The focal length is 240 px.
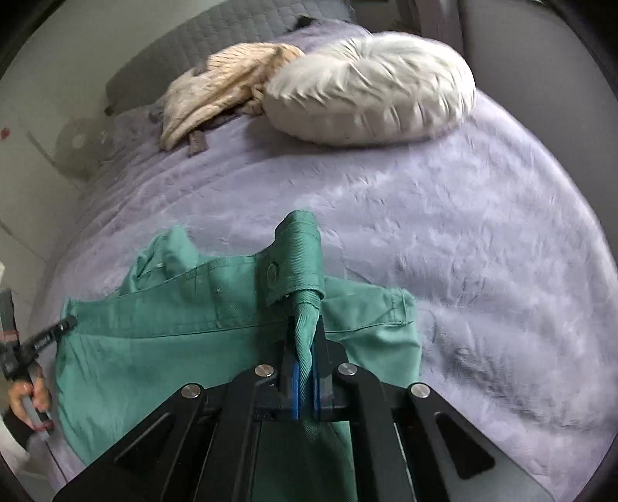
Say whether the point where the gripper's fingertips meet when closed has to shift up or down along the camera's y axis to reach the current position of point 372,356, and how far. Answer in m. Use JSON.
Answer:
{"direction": "down", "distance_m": 0.024}

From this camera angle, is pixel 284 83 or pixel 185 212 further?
pixel 185 212

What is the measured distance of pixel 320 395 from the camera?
6.8cm

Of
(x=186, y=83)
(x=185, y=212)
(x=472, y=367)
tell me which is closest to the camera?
(x=472, y=367)

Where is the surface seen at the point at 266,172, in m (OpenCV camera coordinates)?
(-0.052, -0.132, 0.329)

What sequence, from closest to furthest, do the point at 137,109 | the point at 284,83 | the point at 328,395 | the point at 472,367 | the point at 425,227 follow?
the point at 328,395
the point at 472,367
the point at 425,227
the point at 284,83
the point at 137,109

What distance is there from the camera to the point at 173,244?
239 mm

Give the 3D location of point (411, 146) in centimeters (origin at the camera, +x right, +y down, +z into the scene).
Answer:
(14.2, -15.1, 26.1)

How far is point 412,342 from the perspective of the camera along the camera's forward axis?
14.1cm

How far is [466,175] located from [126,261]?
52.7 cm

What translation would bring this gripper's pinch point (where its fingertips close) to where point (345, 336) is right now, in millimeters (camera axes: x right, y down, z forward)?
(27, 12, 22)

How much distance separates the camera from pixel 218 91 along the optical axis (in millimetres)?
433

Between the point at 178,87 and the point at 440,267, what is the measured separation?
0.763 metres

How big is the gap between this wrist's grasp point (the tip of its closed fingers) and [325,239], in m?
0.120

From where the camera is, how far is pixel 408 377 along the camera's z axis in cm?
12.9

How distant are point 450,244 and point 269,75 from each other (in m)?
0.478

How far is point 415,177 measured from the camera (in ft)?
0.785

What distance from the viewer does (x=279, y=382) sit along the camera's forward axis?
0.075 meters

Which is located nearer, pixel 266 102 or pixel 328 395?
pixel 328 395

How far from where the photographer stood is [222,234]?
0.280 m

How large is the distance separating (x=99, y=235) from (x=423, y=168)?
0.706m

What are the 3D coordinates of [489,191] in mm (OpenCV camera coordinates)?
(207, -79, 194)

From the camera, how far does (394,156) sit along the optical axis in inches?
10.42

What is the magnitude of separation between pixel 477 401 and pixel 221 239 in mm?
304

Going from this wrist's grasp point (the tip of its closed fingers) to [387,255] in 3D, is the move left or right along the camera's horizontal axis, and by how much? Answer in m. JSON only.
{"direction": "right", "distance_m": 0.074}

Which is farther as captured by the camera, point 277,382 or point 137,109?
point 137,109

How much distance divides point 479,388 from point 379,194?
21.1cm
